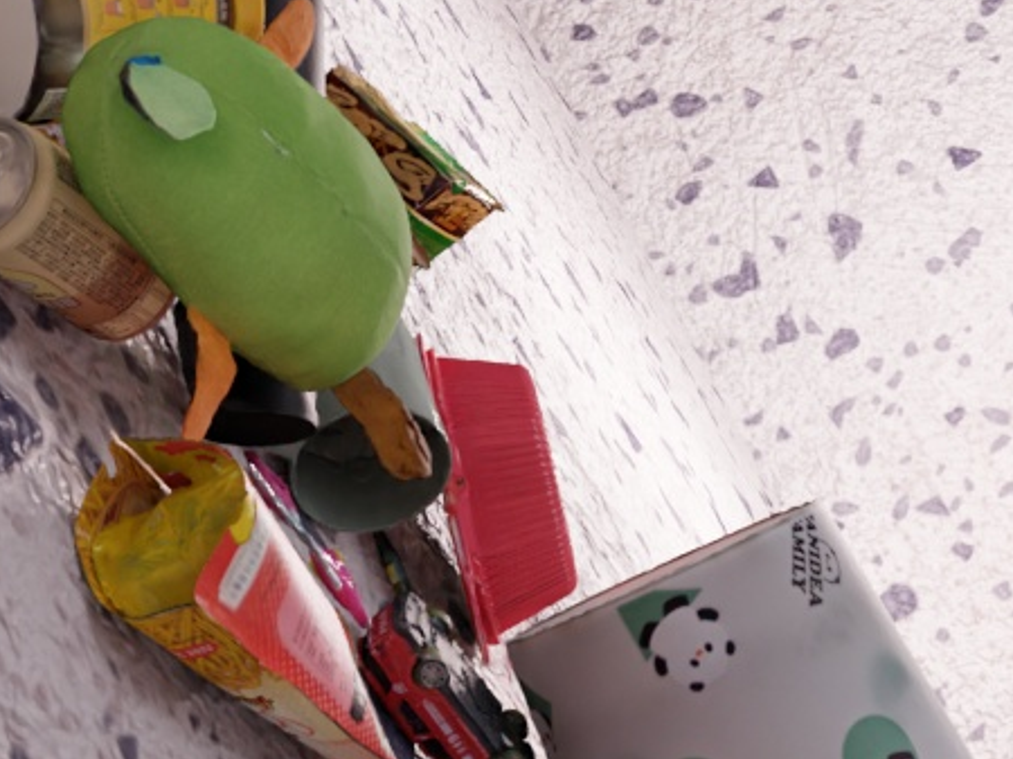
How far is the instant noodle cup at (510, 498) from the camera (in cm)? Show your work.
Opposite edges: (429, 349), (494, 647)
True size ≈ 17.3 cm
Size in pixels = √((494 − 429)² + (647 − 349)²) = 305 px
Focal length ≈ 2070 px
Depth = focal length × true size ÷ size in pixels = 2070 × 17.3 ÷ 305 = 117.4 cm
